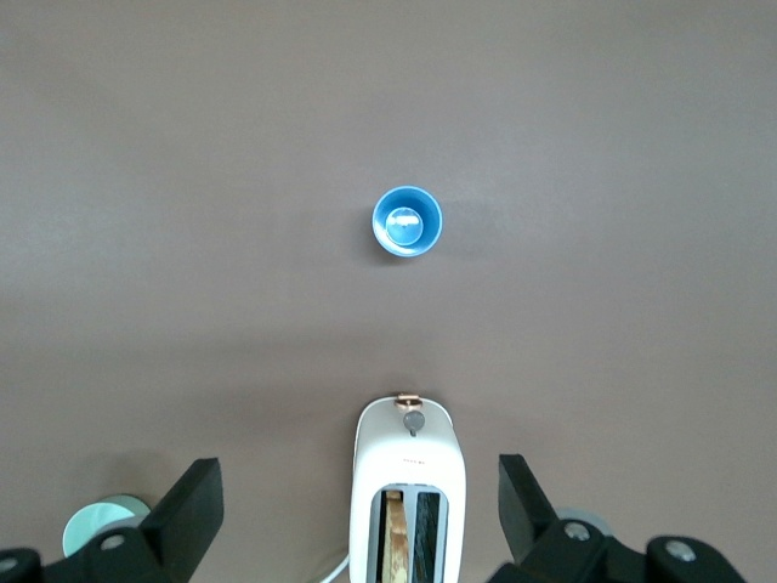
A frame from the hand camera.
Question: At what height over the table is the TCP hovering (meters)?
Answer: roughly 0.505 m

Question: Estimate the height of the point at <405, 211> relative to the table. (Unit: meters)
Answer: roughly 0.018 m

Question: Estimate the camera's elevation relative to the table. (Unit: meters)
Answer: roughly 0.661 m

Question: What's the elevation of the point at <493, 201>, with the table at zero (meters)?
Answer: roughly 0.000 m

